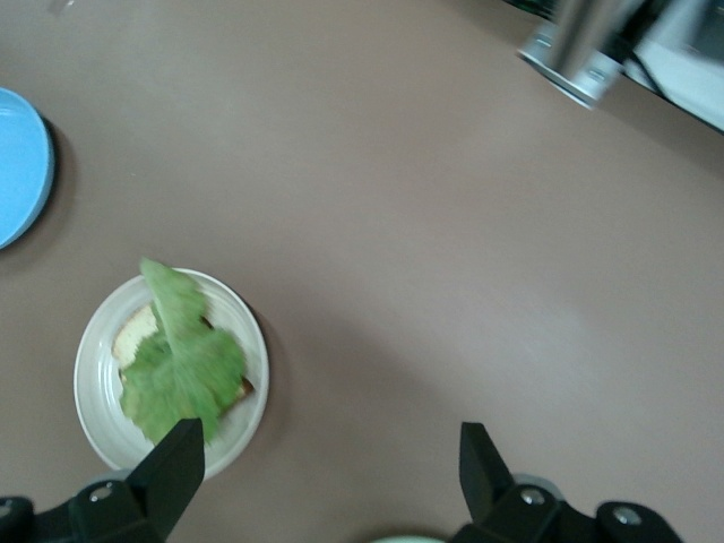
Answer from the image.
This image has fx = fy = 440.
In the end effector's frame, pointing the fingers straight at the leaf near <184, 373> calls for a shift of 148 mm left and 56 mm down.
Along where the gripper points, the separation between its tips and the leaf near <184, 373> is 223 mm.
